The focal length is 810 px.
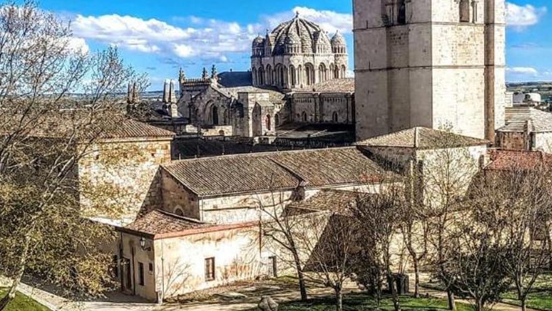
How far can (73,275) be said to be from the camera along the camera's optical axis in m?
38.0

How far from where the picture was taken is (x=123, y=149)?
150 ft

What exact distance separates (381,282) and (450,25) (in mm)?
25673

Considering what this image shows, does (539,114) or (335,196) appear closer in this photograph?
(335,196)

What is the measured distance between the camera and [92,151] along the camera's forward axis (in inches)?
1777

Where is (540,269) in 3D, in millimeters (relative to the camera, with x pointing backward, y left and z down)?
(-37697, -12676, 5416)

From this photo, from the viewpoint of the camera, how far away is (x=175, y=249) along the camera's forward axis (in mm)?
38758

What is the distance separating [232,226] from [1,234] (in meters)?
12.2

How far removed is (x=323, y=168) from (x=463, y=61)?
16915 millimetres

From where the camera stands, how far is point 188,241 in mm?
39180

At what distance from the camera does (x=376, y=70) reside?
59.9m

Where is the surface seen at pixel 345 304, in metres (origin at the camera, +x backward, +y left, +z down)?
(-36.93, -3.23, 6.89)

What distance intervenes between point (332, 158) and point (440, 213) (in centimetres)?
1284

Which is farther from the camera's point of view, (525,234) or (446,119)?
(446,119)

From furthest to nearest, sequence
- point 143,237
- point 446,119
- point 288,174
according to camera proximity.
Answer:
point 446,119, point 288,174, point 143,237

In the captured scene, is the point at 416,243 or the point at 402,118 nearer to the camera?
the point at 416,243

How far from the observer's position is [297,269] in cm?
3876

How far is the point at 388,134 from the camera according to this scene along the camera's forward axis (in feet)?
186

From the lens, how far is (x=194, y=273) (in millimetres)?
39528

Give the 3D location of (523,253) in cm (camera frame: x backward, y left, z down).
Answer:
(-3295, -1035, 407)

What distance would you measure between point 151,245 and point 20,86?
10488 mm

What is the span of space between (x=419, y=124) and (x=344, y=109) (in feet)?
62.4

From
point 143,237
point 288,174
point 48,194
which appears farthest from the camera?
point 288,174
